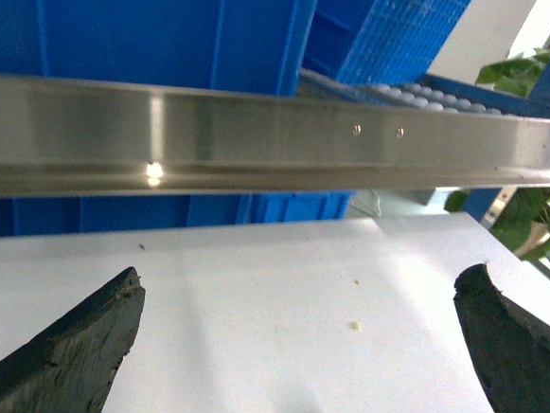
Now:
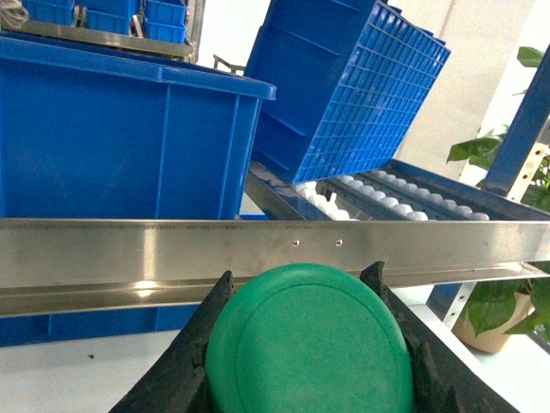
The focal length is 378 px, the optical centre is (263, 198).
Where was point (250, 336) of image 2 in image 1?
moved
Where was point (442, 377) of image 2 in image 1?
on the gripper
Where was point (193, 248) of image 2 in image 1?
[252, 129]
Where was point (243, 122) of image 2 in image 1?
out of view
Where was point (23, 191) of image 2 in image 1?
[67, 55]
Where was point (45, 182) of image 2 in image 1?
[92, 44]
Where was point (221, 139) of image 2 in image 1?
[284, 4]
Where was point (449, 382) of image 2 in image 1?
on the gripper
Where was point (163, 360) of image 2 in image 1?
on the gripper
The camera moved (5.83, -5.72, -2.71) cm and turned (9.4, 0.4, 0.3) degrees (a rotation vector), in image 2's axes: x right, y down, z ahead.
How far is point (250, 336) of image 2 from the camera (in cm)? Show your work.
Same point in image 1: it moved, so can't triangulate
Depth ≈ 6.7 cm
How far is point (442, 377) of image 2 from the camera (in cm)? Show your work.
Same point in image 1: it moves with the camera, so can't triangulate
Depth ≈ 6.3 cm
